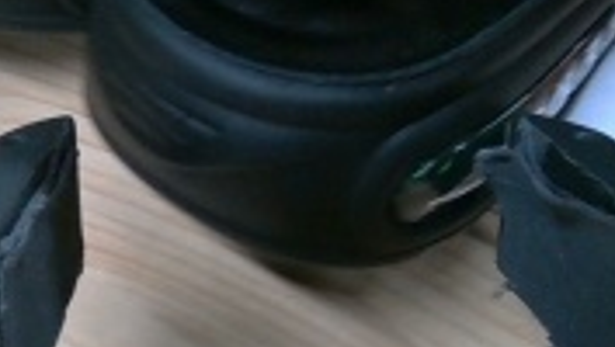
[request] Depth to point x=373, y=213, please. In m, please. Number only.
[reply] 0.102
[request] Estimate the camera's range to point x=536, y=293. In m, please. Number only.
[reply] 0.091
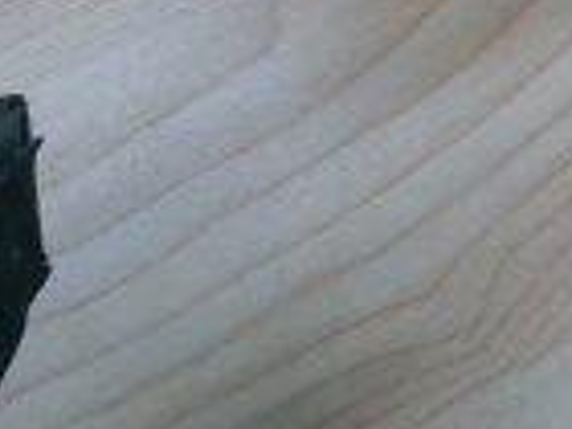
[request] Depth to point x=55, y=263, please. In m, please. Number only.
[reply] 0.149
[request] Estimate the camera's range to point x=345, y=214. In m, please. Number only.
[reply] 0.156
